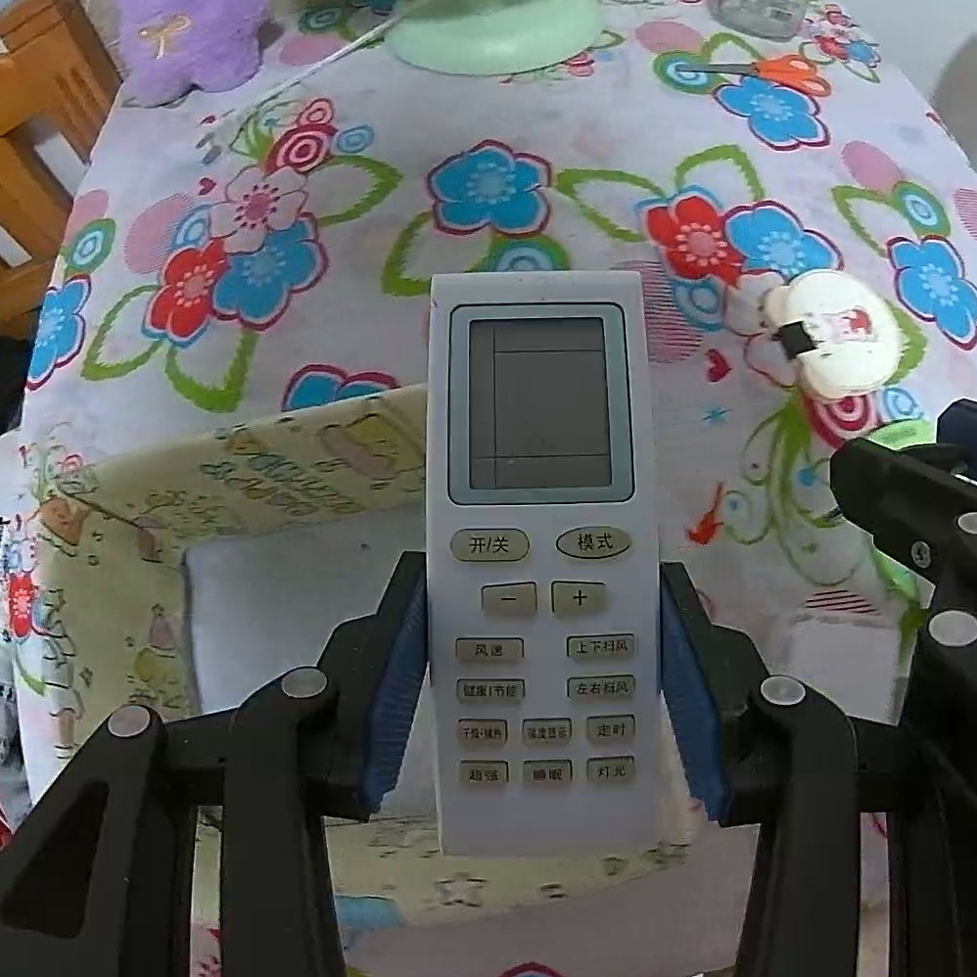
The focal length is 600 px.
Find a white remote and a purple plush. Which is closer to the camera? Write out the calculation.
White remote: at (539, 490), depth: about 11.0 cm
Purple plush: at (191, 4), depth: about 30.9 cm
Compare the depths: 11.0 < 30.9
Answer: white remote
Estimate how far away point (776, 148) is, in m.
0.35
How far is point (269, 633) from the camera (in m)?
0.23
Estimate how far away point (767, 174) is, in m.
0.34
